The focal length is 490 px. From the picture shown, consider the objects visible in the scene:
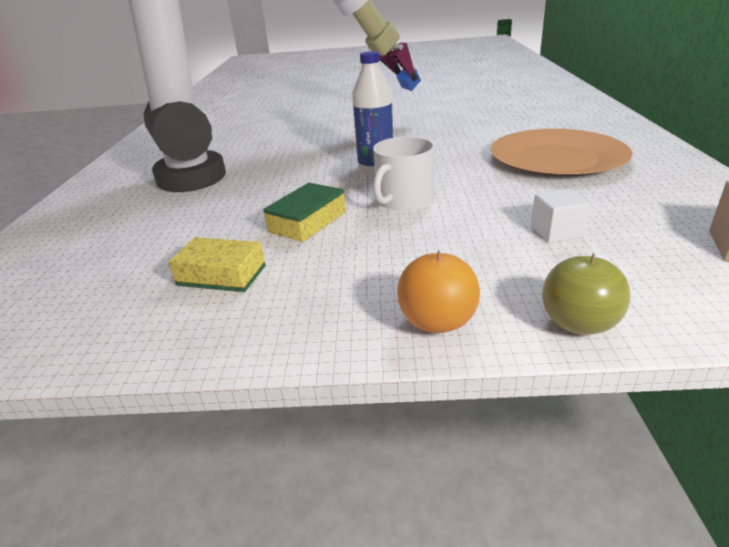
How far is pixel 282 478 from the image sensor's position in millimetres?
1285

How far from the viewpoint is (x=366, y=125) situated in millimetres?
793

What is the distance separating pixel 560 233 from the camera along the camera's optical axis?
603 millimetres

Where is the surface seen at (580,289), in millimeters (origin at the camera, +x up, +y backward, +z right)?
(-14, -428, 188)

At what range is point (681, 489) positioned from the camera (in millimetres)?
1182

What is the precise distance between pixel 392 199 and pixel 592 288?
0.348 m

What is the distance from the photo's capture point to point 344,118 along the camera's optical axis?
114.1 centimetres

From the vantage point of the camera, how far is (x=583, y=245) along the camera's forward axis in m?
0.599

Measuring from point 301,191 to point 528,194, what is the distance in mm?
334

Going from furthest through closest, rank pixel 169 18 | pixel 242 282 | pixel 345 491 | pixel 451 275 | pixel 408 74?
1. pixel 345 491
2. pixel 408 74
3. pixel 169 18
4. pixel 242 282
5. pixel 451 275

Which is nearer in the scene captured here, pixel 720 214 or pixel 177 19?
pixel 720 214

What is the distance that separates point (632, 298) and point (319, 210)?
1.281 feet

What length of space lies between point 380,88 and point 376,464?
0.954 m

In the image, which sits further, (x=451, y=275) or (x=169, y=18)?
(x=169, y=18)

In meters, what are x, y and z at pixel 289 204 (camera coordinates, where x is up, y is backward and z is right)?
(0.094, -0.673, -0.103)

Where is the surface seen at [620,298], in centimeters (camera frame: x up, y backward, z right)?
(-2.2, -42.6, 22.1)

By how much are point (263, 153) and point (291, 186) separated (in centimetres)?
19.2

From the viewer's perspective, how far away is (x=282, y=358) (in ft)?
1.536

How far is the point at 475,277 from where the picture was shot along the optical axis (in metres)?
0.459

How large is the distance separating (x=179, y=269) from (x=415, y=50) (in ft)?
5.098

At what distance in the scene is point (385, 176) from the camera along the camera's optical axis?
2.287 feet

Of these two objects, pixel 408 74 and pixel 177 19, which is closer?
pixel 177 19

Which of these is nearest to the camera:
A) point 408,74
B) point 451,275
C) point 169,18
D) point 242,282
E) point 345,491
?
point 451,275
